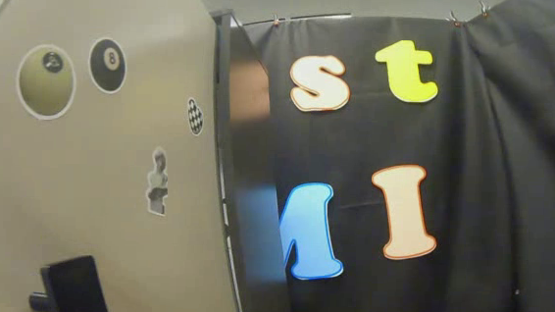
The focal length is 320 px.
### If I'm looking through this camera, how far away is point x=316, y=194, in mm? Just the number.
859

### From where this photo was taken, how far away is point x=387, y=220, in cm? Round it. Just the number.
83

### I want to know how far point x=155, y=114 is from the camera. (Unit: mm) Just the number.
264

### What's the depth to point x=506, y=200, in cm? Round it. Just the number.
72

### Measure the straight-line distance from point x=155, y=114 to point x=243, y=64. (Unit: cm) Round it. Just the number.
28

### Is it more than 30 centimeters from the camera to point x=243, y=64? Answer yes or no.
Yes.

